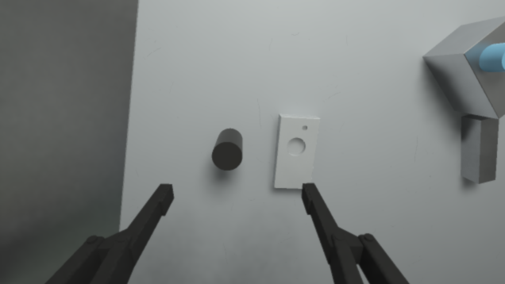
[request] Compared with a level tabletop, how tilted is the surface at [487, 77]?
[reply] 0 deg
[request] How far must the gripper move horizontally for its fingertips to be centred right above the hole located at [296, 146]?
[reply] 6.4 cm
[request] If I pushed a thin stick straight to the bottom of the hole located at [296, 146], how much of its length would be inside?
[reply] 0.6 cm
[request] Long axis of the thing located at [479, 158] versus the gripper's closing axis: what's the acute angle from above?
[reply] 75 deg
